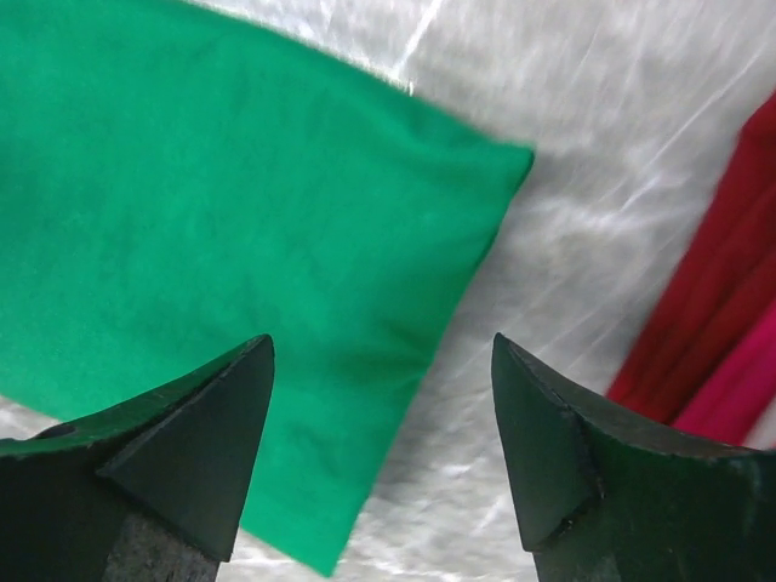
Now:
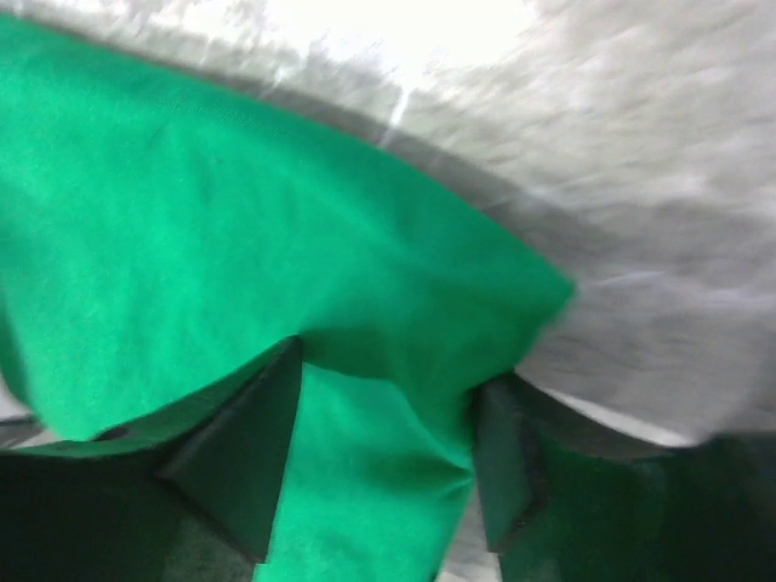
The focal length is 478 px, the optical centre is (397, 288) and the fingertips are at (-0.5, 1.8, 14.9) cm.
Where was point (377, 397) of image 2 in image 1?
[353, 301]
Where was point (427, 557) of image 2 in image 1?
[381, 442]
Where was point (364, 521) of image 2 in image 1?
[329, 411]
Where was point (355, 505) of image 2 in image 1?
[324, 394]
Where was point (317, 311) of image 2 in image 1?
[315, 212]
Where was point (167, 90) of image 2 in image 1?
[221, 18]
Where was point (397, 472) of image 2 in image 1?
[363, 365]
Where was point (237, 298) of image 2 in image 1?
[243, 200]
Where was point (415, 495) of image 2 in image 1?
[377, 385]
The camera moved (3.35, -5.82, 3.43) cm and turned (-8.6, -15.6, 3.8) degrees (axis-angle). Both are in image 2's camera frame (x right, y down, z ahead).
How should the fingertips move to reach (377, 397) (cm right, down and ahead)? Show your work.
In image 1: (353, 301)
Lens distortion: small
Corrected for the turn = (353, 301) rotated by (8.6, 15.6, -3.8) degrees = (483, 227)
Parallax in y = 227 - 397 = -170 px
Pixels from centre = 227 - 288 = -61 px
Depth = (focal length * move down - pixels from centre * move ahead) / parallax = (478 * (-5.82) - (-61) * 3.43) / (-170) = (-2781.96 - (-209.23)) / (-170) = -2572.73 / (-170) = 15.1 cm
Right of the camera = (x - centre x) * depth / focal length = (377 - 397) * 15.1 / 478 = -0.6 cm
Down from the camera = (y - centre y) * depth / focal length = (397 - 288) * 15.1 / 478 = 3.4 cm
From the fingertips = (right, down, depth) - fingertips = (-0.6, 3.4, 15.1) - (-0.5, 1.8, 14.9) = (-0.1, 1.6, 0.2) cm
Between the fingers? maybe
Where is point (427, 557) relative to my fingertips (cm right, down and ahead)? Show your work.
In image 1: (381, 442)
Lens distortion: small
Corrected for the turn = (381, 442) rotated by (8.6, 15.6, -3.8) degrees = (520, 365)
Parallax in y = 365 - 557 = -192 px
Pixels from centre = 365 - 288 = 77 px
Depth = (focal length * move down - pixels from centre * move ahead) / parallax = (478 * (-5.82) - 77 * 3.43) / (-192) = (-2781.96 - 264.11) / (-192) = -3046.07 / (-192) = 15.9 cm
Right of the camera = (x - centre x) * depth / focal length = (427 - 397) * 15.9 / 478 = 1.0 cm
Down from the camera = (y - centre y) * depth / focal length = (557 - 288) * 15.9 / 478 = 8.9 cm
From the fingertips = (right, down, depth) - fingertips = (1.0, 8.9, 15.9) - (-0.5, 1.8, 14.9) = (1.5, 7.1, 1.0) cm
Between the fingers? no
